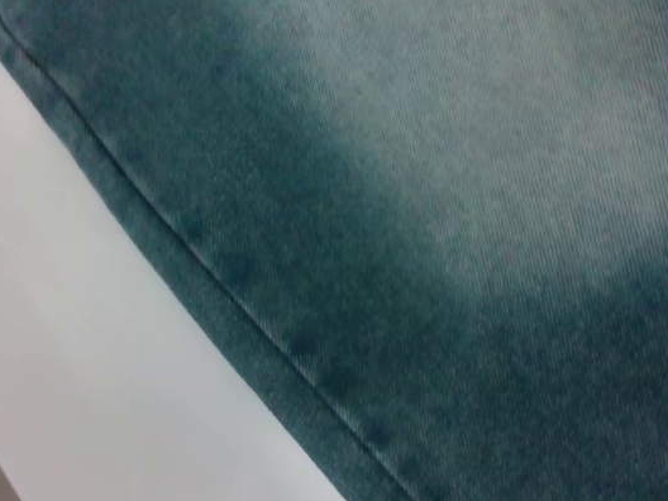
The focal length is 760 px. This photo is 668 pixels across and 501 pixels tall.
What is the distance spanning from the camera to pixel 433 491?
208 mm

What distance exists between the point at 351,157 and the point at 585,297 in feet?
0.254

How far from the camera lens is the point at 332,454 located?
0.219 meters

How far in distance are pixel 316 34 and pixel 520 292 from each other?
0.099m

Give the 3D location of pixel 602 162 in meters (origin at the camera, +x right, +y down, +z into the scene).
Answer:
(0.070, -0.023, 0.200)

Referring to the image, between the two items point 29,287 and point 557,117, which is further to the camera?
point 29,287

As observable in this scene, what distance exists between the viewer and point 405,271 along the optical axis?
217mm

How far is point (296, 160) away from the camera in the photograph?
233mm

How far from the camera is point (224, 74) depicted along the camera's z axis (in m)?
0.245

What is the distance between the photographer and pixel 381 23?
22.7cm

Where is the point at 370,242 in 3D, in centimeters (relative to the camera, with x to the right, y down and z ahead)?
(1.0, -0.2, 22.2)

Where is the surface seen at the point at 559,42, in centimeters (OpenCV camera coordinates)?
(6.1, -5.6, 20.8)

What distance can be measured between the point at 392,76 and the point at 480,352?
0.274ft

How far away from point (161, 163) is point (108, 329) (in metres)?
0.057

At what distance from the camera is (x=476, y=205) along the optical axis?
212 millimetres

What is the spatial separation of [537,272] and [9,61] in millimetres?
199

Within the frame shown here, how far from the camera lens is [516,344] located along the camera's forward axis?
0.204 m

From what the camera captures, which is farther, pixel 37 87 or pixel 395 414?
pixel 37 87

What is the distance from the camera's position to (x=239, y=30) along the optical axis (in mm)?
244

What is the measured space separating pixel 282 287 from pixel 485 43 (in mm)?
91

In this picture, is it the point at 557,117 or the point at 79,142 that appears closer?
the point at 557,117
